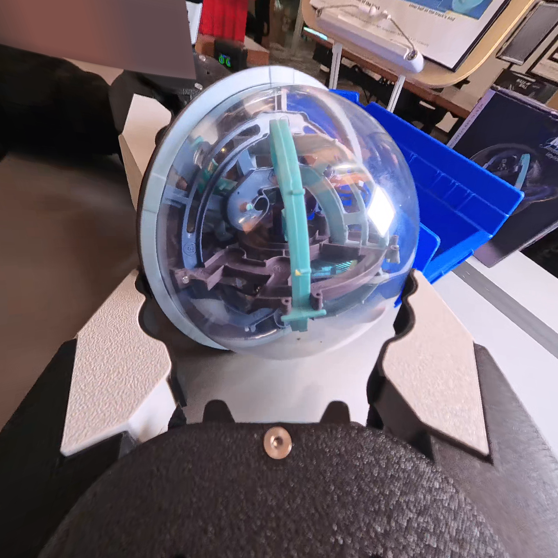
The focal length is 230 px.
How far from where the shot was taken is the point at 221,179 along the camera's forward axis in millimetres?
98

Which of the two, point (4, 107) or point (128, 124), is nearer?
point (128, 124)

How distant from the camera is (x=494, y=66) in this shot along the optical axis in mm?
2239

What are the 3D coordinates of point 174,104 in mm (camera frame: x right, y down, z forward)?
(-80, -133, 178)

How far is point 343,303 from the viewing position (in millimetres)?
104

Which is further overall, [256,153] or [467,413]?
[256,153]

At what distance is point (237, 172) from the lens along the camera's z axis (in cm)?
9.8

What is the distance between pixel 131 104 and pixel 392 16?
0.417 metres

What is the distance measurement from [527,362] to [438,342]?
11.09 inches

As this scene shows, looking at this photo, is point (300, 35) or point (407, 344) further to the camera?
point (300, 35)

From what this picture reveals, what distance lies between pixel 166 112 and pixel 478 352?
21.5 centimetres

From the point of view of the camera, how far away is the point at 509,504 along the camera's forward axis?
0.146 ft

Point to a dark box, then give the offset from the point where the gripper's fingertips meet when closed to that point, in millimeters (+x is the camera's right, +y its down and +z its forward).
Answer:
(513, 168), offset (298, -126, 145)

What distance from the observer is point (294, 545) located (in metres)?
0.037

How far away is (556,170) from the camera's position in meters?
0.269

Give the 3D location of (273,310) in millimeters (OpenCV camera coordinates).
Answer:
(-3, 14, 102)

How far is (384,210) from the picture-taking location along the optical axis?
0.336 feet

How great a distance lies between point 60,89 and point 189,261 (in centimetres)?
28.3
